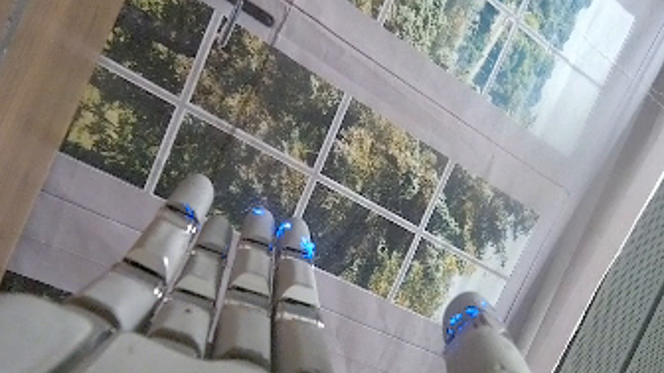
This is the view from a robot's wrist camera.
In camera coordinates, point (170, 28) has a depth of 57.0 centimeters.
A straight line from point (360, 141) to point (170, 28) would be 28.3 centimeters long.
Relative to the camera, point (435, 30) sits at a depth of 68.5 centimeters.
Point (595, 320) is at a depth of 144.5 centimeters.
Of point (627, 253) and point (277, 172), the lower depth value goes to point (277, 172).
Going straight from point (435, 30) to point (627, 253) covers 121.3 centimeters.
The camera is separated from point (425, 18) by 68.0 centimeters.
